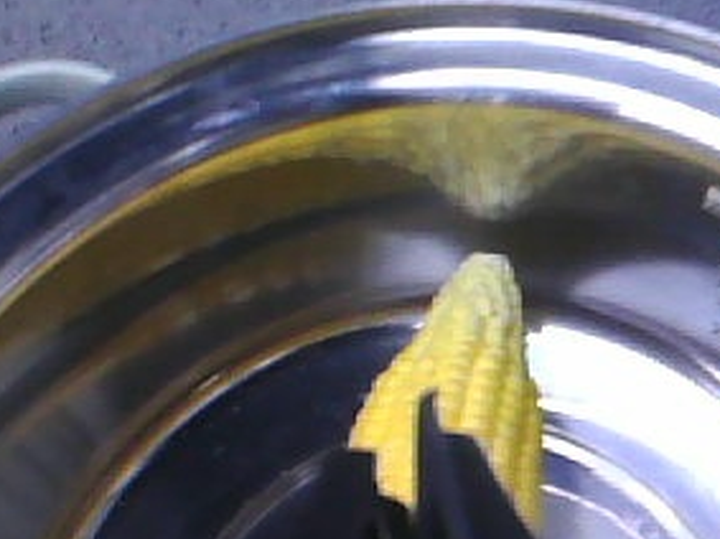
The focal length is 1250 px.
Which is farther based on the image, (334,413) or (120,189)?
(334,413)

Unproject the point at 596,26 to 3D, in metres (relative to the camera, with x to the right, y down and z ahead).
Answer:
(0.047, -0.048, 0.247)

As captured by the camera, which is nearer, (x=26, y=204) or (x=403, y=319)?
(x=26, y=204)

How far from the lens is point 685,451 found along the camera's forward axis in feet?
0.94

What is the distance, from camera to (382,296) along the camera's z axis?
0.30 metres

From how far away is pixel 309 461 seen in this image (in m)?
0.30

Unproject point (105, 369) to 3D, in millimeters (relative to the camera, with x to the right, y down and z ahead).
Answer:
(-55, 22, 273)

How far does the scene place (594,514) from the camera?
30.4 centimetres

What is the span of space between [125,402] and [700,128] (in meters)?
0.14

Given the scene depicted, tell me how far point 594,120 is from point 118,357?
4.47 inches

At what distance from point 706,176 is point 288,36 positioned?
0.09 metres

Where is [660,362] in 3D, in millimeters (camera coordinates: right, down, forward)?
(68, 21, 283)

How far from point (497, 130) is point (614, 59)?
1.15 inches

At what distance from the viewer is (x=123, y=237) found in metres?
0.26

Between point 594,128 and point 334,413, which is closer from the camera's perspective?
point 594,128

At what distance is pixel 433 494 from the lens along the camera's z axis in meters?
0.10

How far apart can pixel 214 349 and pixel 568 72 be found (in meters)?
0.10

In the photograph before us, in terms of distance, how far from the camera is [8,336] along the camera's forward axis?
0.25 meters

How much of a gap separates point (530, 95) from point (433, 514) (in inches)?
6.53

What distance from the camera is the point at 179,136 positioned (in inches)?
10.27

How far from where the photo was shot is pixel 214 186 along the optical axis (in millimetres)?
268
